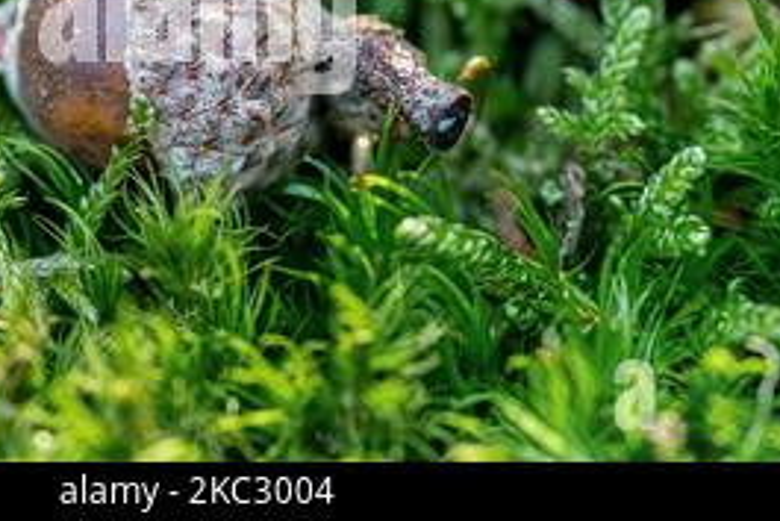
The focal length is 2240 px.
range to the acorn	13.3 centimetres
